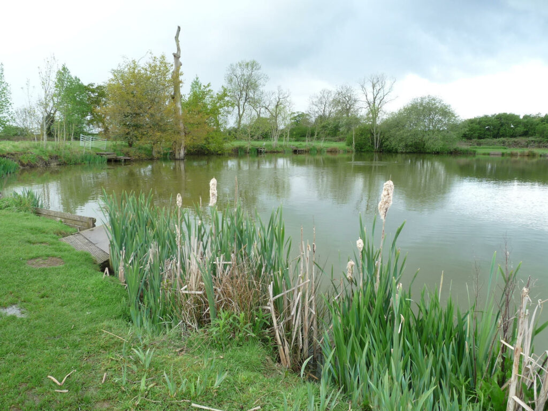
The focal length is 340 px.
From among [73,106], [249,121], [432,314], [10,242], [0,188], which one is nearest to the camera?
[432,314]

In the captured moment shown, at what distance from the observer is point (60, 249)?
4.96 meters

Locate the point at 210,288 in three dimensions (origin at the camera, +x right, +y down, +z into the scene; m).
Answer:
(-0.52, 0.68, 2.78)

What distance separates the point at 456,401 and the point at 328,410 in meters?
0.78

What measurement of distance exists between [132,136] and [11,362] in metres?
25.0

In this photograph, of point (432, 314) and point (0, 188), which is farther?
point (0, 188)

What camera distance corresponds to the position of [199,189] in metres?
12.3

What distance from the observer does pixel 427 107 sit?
125 feet

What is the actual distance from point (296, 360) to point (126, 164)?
22217 millimetres

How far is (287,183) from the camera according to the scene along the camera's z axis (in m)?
14.3

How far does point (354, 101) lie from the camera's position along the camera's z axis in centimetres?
4441

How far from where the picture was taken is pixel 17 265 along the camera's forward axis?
13.7 ft

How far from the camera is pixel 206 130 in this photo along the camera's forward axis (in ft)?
95.1

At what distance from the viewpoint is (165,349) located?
2.64 meters

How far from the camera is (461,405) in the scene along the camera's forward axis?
6.92 ft

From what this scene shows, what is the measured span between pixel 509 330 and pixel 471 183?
45.0 ft

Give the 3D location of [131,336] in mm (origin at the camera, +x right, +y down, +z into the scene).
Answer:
(-1189, 1095, 2828)

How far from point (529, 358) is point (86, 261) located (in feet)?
16.0

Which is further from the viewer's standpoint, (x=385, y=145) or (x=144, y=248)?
(x=385, y=145)

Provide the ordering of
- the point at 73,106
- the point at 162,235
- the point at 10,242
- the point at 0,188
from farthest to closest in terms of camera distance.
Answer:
the point at 73,106
the point at 0,188
the point at 10,242
the point at 162,235

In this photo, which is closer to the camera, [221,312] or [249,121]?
[221,312]

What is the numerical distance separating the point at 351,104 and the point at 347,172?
94.7 feet

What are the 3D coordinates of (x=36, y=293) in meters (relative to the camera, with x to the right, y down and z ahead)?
(-2.49, 0.92, 3.55)
